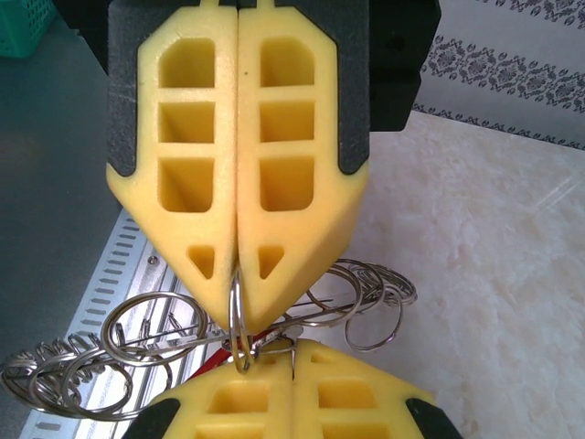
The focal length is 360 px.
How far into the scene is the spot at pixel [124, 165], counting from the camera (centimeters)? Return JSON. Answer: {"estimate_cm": 6.8}
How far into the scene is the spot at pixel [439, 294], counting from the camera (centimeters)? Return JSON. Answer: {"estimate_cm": 43.7}
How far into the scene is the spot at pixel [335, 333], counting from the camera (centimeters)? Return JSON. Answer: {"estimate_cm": 38.4}
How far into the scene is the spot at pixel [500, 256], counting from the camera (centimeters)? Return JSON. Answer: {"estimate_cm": 49.2}
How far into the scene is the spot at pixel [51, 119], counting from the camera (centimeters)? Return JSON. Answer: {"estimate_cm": 46.2}
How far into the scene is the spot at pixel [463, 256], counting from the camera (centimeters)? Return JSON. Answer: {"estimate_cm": 47.8}
